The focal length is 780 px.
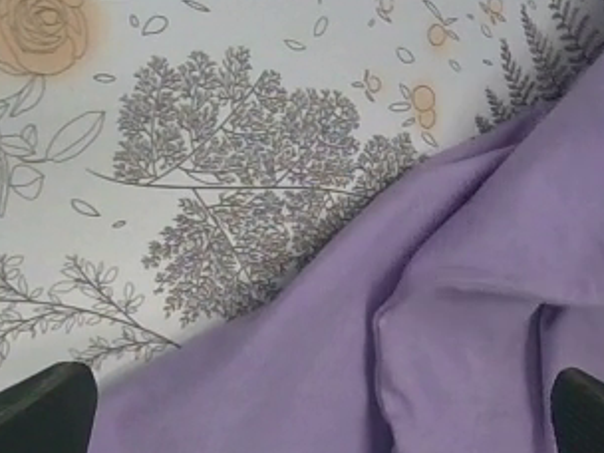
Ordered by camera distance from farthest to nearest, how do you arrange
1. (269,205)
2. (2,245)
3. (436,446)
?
(436,446) → (269,205) → (2,245)

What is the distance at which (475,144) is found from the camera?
307 millimetres

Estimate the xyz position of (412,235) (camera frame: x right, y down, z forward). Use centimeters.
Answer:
(4.0, 0.4, 28.5)

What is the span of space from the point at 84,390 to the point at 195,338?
10.5cm

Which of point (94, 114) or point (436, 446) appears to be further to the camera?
point (436, 446)

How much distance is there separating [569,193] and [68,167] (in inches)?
6.84

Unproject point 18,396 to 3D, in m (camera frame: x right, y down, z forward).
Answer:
(-0.044, 0.027, 0.122)

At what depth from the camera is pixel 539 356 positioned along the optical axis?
0.34 meters

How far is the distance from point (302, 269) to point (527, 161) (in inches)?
3.69

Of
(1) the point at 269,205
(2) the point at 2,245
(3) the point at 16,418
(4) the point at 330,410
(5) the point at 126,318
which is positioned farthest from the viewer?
(4) the point at 330,410

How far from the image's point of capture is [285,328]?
10.07 inches

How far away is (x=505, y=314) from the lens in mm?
319

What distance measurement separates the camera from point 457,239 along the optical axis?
0.905 feet

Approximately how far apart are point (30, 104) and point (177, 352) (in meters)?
0.09

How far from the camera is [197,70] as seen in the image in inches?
9.49

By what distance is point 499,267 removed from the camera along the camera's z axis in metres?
0.27

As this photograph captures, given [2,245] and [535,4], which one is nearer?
[2,245]

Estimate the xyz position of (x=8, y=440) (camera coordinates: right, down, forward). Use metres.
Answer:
(-0.042, 0.031, 0.110)

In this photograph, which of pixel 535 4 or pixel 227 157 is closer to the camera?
pixel 227 157

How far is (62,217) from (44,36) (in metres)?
0.05

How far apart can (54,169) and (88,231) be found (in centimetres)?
2.0

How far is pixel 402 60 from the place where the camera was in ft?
0.94

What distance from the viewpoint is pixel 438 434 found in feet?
1.02
